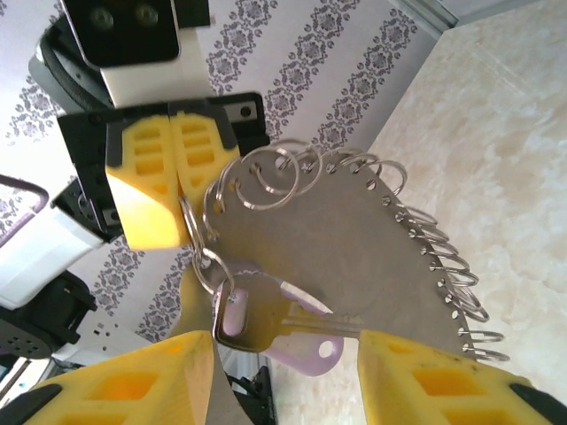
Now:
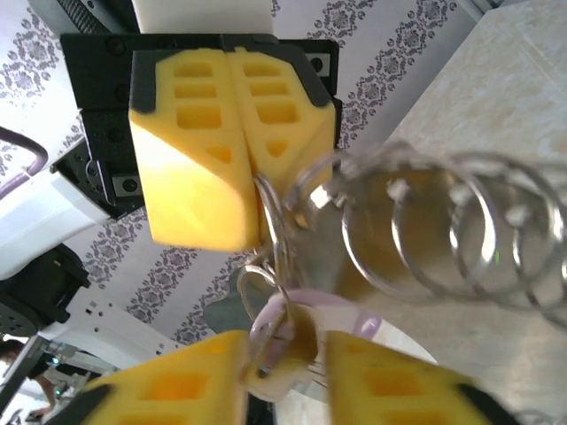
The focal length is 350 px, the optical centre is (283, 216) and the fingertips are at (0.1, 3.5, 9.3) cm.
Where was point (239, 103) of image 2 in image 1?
[175, 153]
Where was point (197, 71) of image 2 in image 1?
[149, 134]
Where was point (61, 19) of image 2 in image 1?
[57, 89]
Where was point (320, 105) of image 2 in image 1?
[229, 149]
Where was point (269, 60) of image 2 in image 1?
[199, 119]
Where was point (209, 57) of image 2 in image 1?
[158, 122]
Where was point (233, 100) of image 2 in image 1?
[172, 152]
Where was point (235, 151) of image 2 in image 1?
[170, 186]
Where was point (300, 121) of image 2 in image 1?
[214, 161]
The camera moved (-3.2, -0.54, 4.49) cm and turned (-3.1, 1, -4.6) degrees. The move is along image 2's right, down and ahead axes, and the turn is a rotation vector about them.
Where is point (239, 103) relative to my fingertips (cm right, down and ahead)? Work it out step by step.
Match in image 1: (175, 153)
Lens distortion: small
Corrected for the turn = (175, 153) rotated by (3.1, -1, 4.6) degrees = (173, 124)
Disparity in x = 173 - 239 = -66 px
Pixels from centre = 173 - 283 = -110 px
Depth = (focal length × move right - pixels from centre × move ahead) / disparity = (350 × (-3.2) - (-110) × 4.49) / (-66) = (-1120 - (-493.9)) / (-66) = -626.1 / (-66) = 9.5 cm
Right of the camera = (x - centre x) × depth / focal length = (239 - 283) × 9.5 / 350 = -1.2 cm
Down from the camera = (y - centre y) × depth / focal length = (103 - 216) × 9.5 / 350 = -3.1 cm
Offset = (right, down, depth) - fingertips = (-1.2, -3.1, 9.5) - (0.1, 3.5, 9.3) = (-1.3, -6.6, 0.2) cm
Between the fingers? no
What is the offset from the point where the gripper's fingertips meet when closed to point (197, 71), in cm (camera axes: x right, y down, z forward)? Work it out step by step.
Match in image 1: (149, 134)
Lens distortion: small
Corrected for the turn = (149, 134) rotated by (3.1, -1, 4.6) degrees = (148, 102)
Disparity in x = 148 - 197 = -49 px
Pixels from centre = 148 - 283 = -135 px
Depth = (focal length × move right - pixels from centre × move ahead) / disparity = (350 × (-3.2) - (-135) × 4.49) / (-49) = (-1120 - (-606.15)) / (-49) = -513.85 / (-49) = 10.5 cm
Right of the camera = (x - centre x) × depth / focal length = (197 - 283) × 10.5 / 350 = -2.6 cm
Down from the camera = (y - centre y) × depth / focal length = (71 - 216) × 10.5 / 350 = -4.3 cm
Offset = (right, down, depth) - fingertips = (-2.6, -4.3, 10.5) - (0.1, 3.5, 9.3) = (-2.7, -7.8, 1.2) cm
Between the fingers? no
